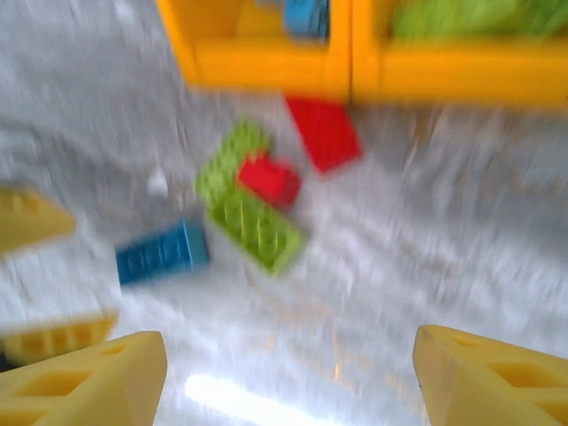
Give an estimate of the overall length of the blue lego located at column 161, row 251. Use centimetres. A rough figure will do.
7 centimetres
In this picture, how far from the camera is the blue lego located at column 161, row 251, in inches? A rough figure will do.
9 inches
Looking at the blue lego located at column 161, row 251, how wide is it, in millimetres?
31 millimetres
